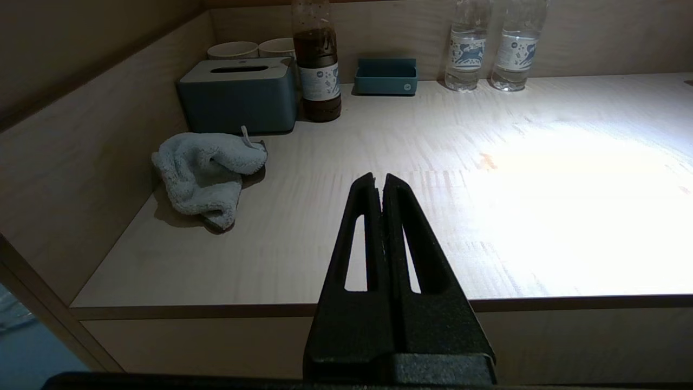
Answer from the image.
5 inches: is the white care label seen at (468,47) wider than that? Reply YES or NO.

NO

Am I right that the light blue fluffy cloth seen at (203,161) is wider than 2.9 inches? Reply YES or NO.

YES

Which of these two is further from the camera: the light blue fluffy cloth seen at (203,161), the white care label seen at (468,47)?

The white care label, it's more distant.

